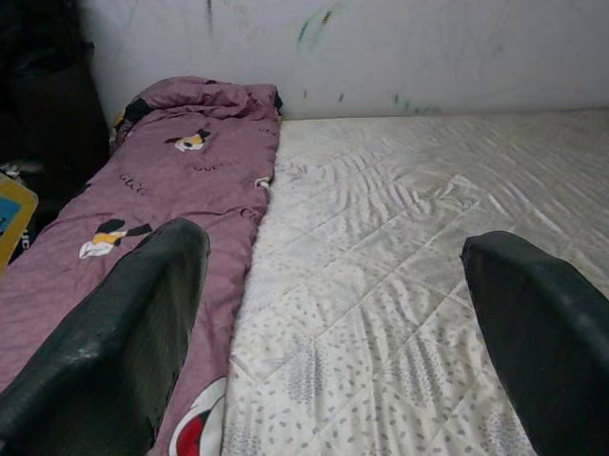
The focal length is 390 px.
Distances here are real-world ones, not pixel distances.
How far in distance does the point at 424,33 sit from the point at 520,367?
131.2 centimetres

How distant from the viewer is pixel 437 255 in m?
0.69

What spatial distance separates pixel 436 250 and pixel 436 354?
0.23 m

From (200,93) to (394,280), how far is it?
0.87 meters

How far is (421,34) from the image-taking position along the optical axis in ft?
3.90

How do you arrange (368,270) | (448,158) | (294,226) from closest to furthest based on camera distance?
1. (368,270)
2. (294,226)
3. (448,158)

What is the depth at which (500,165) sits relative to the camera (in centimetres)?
97.3

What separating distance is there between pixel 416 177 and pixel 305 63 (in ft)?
1.83

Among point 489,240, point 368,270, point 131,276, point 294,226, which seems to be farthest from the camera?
point 294,226

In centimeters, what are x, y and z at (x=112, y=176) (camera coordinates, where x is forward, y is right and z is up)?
(92.2, -45.1, 11.7)

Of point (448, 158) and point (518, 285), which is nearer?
point (518, 285)

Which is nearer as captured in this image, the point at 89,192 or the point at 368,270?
the point at 368,270

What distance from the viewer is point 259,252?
0.71 m

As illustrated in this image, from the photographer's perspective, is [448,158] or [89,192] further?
[448,158]

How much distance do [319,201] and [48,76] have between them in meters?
0.74

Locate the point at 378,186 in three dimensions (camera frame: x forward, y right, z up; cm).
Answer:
(89.8, 17.2, 8.9)

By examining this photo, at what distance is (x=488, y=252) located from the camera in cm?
9.1

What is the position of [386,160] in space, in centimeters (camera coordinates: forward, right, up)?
(101.4, 21.6, 17.0)

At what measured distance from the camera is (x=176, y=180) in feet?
2.96

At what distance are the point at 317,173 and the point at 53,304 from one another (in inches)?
23.96

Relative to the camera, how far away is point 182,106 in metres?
1.21

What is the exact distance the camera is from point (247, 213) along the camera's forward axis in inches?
30.50

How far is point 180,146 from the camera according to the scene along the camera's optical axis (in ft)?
3.42
